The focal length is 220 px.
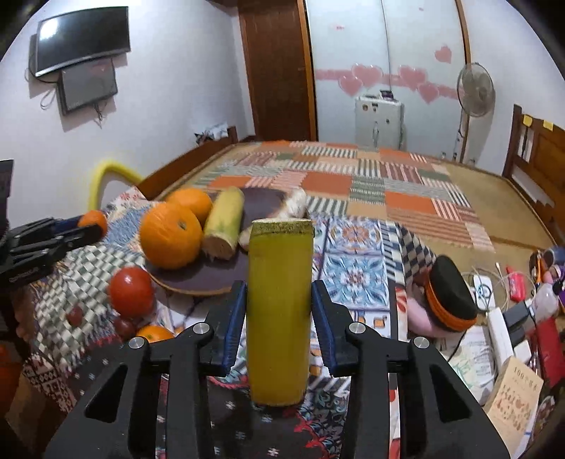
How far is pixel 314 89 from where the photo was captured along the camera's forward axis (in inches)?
65.36

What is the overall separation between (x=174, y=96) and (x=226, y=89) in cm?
89.2

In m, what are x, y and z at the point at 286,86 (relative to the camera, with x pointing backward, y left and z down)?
(-2.206, -0.128, -1.787)

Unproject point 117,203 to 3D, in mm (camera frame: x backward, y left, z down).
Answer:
(-642, 586, -113)

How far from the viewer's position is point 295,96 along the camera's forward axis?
7.402 feet

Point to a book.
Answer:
(516, 392)

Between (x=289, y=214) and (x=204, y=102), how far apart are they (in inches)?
86.42

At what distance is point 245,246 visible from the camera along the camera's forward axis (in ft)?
0.716

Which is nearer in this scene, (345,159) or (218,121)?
(345,159)

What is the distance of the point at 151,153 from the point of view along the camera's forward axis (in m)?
1.391

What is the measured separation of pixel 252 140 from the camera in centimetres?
278.6

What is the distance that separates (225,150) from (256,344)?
4.352 ft

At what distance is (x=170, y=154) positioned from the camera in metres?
1.585

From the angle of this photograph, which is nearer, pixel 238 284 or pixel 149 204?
pixel 238 284

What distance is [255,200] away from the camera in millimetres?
297

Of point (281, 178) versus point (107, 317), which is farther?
point (281, 178)

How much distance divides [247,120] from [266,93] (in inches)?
19.12

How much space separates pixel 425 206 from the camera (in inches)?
23.57
